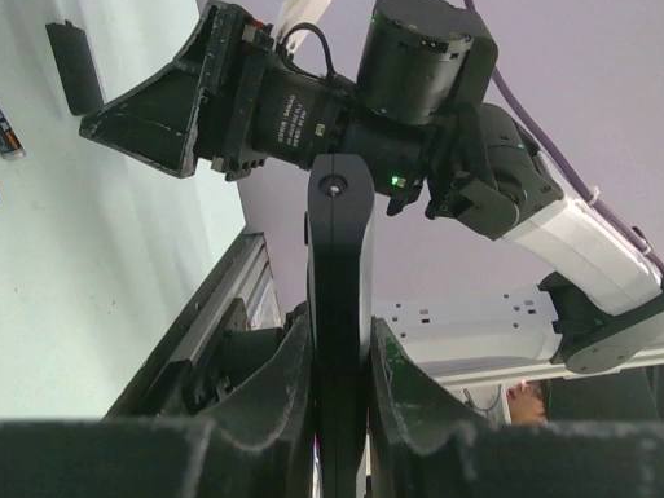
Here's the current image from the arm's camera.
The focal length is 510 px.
The distance from the camera to the point at (290, 171) is 775 millimetres.
Measured from the camera, the point at (265, 185) is 785 millimetres away.
The point at (447, 47) lies at roughly 252 millimetres from the camera.
Straight-line distance, the point at (290, 171) to the point at (265, 185): 45 millimetres.
Between the point at (207, 265) and the point at (302, 133), the nearer to the camera turns out to be the point at (302, 133).
The 3D distance between the point at (20, 353) and the point at (194, 215) comes to 290 millimetres.
Looking through the camera, the point at (20, 353) is about 257 millimetres away.
